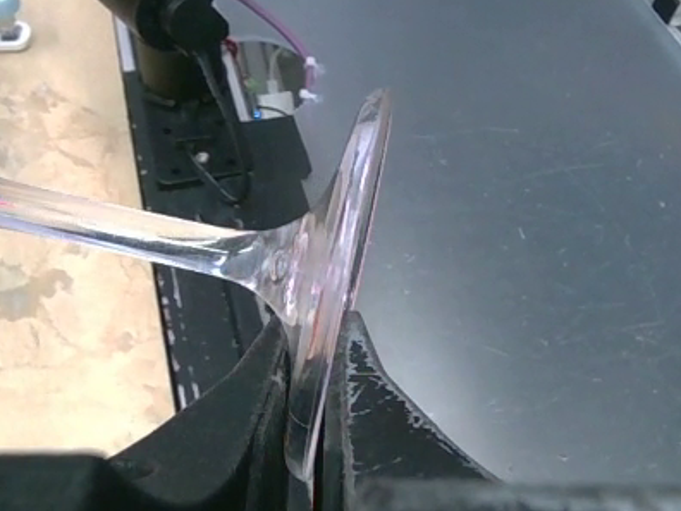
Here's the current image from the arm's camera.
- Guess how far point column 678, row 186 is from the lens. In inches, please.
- Around 22.6 in.
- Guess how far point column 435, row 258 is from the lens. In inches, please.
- Around 20.2 in.
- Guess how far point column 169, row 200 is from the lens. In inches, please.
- Around 20.6 in.
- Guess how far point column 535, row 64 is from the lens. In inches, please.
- Around 25.2 in.
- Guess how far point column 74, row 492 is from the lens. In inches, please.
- Around 1.4 in.
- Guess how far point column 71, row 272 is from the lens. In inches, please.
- Around 19.3 in.
